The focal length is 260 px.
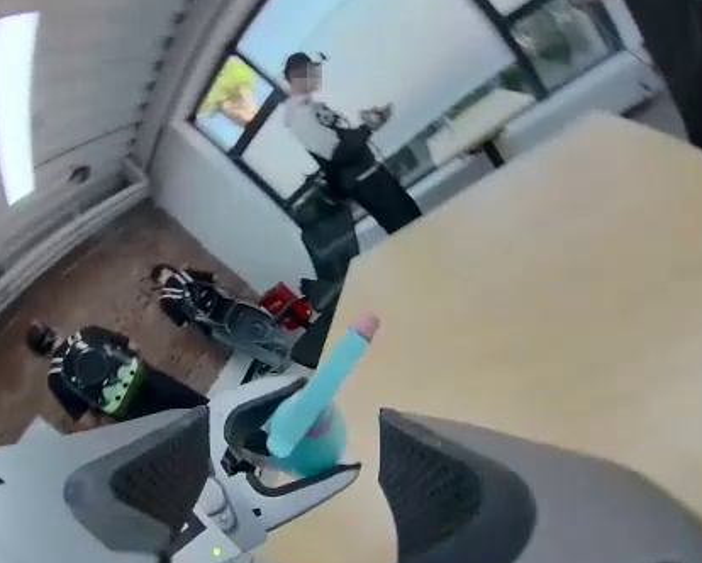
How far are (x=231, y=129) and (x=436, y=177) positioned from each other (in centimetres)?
199.8

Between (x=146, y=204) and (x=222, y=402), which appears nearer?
(x=222, y=402)

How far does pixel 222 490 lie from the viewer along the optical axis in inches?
5.58

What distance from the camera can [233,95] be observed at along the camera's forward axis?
1962 mm

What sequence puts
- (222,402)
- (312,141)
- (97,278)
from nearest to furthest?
(222,402)
(312,141)
(97,278)

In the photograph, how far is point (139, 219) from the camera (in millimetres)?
2253

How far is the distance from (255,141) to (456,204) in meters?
2.240

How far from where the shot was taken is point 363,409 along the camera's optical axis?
1.615 ft

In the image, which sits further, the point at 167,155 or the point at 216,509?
the point at 167,155

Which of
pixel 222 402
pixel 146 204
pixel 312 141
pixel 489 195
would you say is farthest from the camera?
pixel 146 204

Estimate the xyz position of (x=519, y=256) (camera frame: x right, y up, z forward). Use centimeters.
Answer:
(33.6, 4.8, 48.9)

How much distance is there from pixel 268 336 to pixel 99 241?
2069mm

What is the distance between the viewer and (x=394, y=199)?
149.4 cm

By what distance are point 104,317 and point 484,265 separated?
2793 mm

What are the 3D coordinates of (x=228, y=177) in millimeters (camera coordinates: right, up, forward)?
(-1176, 1054, 2239)

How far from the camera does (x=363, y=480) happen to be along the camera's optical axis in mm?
377

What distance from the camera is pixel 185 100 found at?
179.1cm

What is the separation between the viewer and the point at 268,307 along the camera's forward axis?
2648 millimetres

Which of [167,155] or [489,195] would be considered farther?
[167,155]

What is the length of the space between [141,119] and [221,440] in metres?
3.064

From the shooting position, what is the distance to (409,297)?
64.8 centimetres

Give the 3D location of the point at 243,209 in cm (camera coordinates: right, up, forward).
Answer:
(-109.7, 76.6, 245.7)

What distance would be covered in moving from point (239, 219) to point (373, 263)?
7.028 ft
